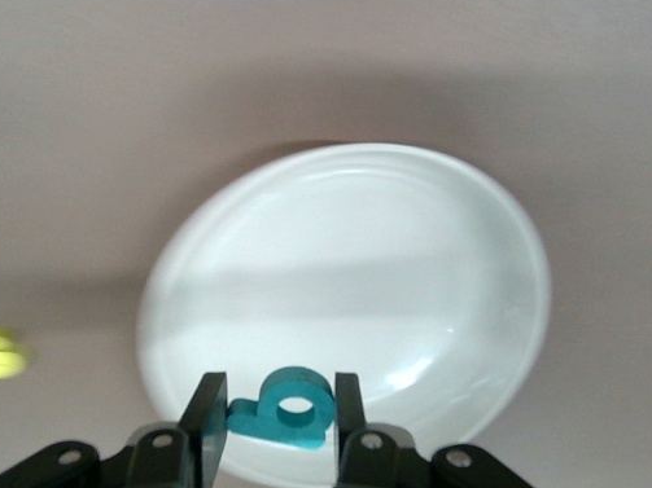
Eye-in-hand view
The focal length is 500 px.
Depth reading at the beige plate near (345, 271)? 25.5 centimeters
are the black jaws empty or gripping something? they're gripping a small teal piece.
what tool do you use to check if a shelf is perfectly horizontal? a spirit level
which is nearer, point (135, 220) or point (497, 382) point (135, 220)
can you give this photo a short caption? gripper holding a teal part over a white plate
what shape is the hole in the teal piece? the hole is round.
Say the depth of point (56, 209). 22.3 centimeters
